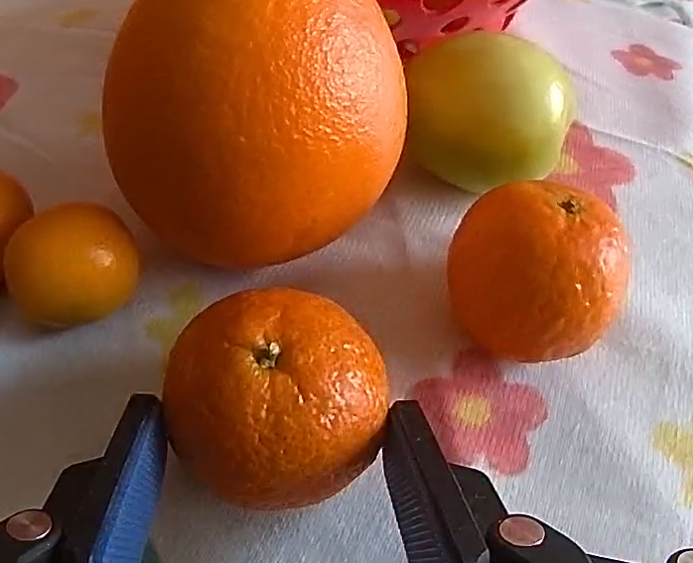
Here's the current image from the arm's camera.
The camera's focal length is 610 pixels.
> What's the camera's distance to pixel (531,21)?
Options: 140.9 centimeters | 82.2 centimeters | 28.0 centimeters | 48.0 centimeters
28.0 centimeters
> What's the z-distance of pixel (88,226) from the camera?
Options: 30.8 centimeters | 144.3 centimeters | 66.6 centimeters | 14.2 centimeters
14.2 centimeters
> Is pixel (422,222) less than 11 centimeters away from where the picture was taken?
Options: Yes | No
No
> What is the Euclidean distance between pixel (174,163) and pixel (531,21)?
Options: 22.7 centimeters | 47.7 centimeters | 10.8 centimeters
22.7 centimeters
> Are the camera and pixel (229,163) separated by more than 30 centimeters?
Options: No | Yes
No
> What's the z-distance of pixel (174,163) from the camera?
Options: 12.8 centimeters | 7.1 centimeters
12.8 centimeters
